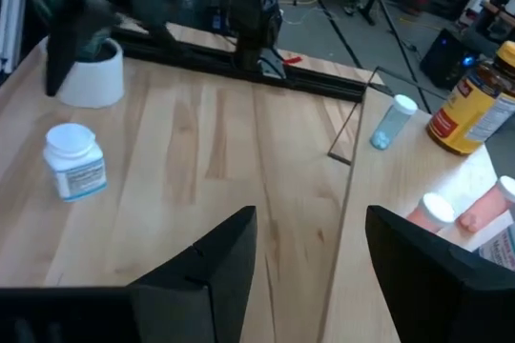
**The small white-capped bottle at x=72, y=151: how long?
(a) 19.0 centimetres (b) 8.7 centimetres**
b

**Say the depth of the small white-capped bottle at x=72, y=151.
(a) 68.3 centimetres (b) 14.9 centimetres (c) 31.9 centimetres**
c

